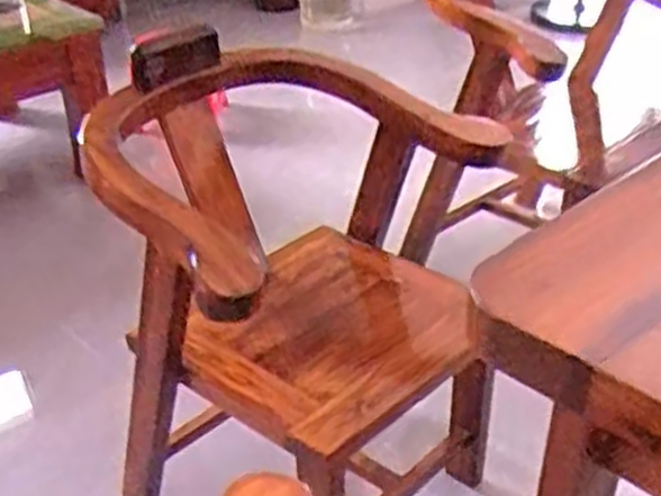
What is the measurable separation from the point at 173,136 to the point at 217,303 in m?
0.482

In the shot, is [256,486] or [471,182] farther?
[471,182]

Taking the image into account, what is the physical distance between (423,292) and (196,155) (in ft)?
1.446

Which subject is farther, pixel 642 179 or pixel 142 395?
pixel 142 395

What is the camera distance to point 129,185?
3.945ft

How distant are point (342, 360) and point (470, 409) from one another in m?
0.303

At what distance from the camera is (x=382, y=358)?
4.404 ft

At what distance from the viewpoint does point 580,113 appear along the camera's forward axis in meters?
2.234

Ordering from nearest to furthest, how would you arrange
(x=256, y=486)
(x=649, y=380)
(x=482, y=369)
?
(x=256, y=486) → (x=649, y=380) → (x=482, y=369)

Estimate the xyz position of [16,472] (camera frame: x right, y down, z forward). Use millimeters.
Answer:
(-583, 416, 1634)

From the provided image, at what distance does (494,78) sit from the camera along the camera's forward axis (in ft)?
6.725

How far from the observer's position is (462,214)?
2392 mm

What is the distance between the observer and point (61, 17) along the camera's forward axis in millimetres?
2659

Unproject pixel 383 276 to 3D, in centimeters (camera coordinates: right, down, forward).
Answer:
(9.2, 5.0, 155.3)

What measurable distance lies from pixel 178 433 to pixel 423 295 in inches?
19.81

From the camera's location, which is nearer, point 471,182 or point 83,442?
point 83,442

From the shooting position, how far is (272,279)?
5.216ft

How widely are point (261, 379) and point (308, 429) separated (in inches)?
4.82

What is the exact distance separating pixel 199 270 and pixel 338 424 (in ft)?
1.024

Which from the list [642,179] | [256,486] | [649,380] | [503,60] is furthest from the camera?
[503,60]

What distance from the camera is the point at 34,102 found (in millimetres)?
2798

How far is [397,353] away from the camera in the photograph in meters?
1.343

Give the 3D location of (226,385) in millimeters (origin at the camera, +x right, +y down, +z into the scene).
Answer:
(-153, 202, 1307)
